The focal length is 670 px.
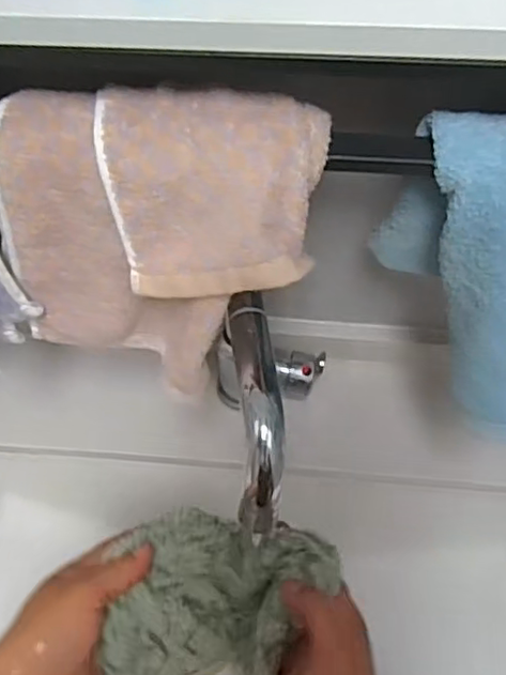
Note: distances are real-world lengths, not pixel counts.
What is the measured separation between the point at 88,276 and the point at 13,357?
0.940ft

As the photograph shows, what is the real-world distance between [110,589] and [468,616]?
0.36m

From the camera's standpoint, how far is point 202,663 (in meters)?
0.45

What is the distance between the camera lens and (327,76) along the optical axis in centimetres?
49.7

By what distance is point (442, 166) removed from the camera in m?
0.32

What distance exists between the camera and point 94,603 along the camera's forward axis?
1.312ft

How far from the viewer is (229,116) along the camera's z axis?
0.32 m

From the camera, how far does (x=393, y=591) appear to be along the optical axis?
66.1 centimetres

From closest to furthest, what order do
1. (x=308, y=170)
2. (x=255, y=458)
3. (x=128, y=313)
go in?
1. (x=308, y=170)
2. (x=255, y=458)
3. (x=128, y=313)

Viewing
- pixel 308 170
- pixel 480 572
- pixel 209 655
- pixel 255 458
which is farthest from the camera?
pixel 480 572

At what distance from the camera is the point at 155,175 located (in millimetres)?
322

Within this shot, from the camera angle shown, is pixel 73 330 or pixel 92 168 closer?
pixel 92 168

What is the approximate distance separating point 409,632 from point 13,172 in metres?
0.55

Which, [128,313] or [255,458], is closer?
[255,458]

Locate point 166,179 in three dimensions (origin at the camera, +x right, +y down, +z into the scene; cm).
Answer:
(-4.3, -7.8, 32.3)

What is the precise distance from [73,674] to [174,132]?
308 millimetres

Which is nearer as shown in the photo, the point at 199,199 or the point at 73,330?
the point at 199,199

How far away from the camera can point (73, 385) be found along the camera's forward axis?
0.67 m

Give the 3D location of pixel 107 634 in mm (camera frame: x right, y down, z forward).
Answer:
(-88, 178, 410)

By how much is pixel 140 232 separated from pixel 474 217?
6.62 inches

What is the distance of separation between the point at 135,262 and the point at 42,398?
0.35 meters

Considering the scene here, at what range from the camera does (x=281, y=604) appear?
0.44 metres

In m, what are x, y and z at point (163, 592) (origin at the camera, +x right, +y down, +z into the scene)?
(-0.059, 0.165, 0.444)
